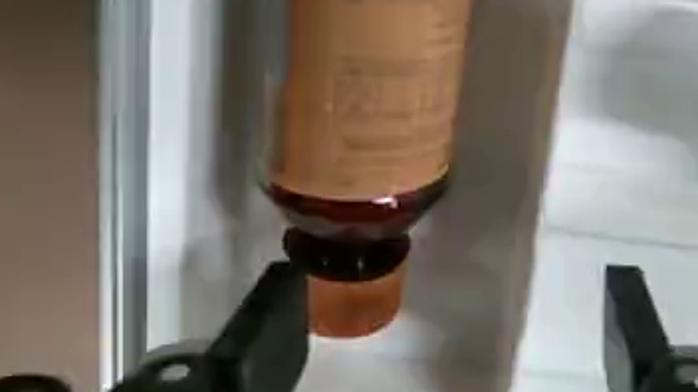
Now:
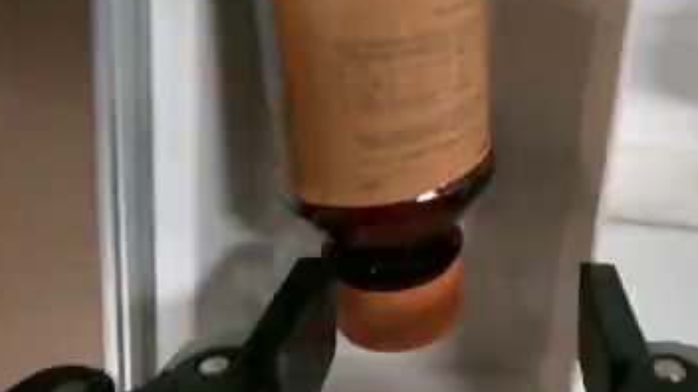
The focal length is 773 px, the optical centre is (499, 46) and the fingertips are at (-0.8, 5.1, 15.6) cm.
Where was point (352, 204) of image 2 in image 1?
[328, 197]
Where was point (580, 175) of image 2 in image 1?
[522, 188]
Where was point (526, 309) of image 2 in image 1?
[472, 304]
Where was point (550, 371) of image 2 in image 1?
[494, 358]
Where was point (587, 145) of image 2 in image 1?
[534, 161]
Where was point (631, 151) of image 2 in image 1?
[569, 168]
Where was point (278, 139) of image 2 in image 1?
[268, 135]
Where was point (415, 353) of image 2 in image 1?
[366, 339]
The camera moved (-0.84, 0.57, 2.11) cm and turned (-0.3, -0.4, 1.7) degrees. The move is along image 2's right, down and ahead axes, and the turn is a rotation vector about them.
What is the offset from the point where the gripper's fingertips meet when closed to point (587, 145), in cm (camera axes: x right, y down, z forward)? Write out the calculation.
Same point in image 1: (534, 161)
Lens distortion: small
Corrected for the turn = (534, 161) rotated by (0.3, 0.4, -1.7) degrees = (543, 156)
Disparity in x = 543 - 587 = -44 px
Pixels from centre = 543 - 499 = 44 px
Depth = (focal length · move right - pixels from centre · move ahead) / disparity = (773 · (-0.84) - 44 · 2.11) / (-44) = (-649.32 - 92.84) / (-44) = -742.16 / (-44) = 16.9 cm
Right of the camera = (x - centre x) · depth / focal length = (587 - 499) · 16.9 / 773 = 1.9 cm
Down from the camera = (y - centre y) · depth / focal length = (145 - 46) · 16.9 / 773 = 2.2 cm
Offset = (right, down, depth) - fingertips = (1.9, 2.2, 16.9) - (-0.8, 5.1, 15.6) = (2.7, -2.9, 1.3) cm
If I closed now, would that point be between the fingertips? no
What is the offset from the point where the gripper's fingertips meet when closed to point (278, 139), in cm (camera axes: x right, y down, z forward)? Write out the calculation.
Same point in image 1: (268, 135)
Lens distortion: small
Corrected for the turn = (268, 135) rotated by (0.3, 0.4, -1.7) degrees = (277, 137)
Disparity in y = 137 - 139 = -2 px, too small to triangulate
Depth by eye ≈ 13.9 cm
Right of the camera = (x - centre x) · depth / focal length = (278 - 499) · 13.9 / 773 = -4.0 cm
Down from the camera = (y - centre y) · depth / focal length = (139 - 46) · 13.9 / 773 = 1.7 cm
Offset = (right, down, depth) - fingertips = (-4.0, 1.7, 13.9) - (-0.8, 5.1, 15.6) = (-3.2, -3.4, -1.7) cm
If I closed now, would that point be between the fingertips? no
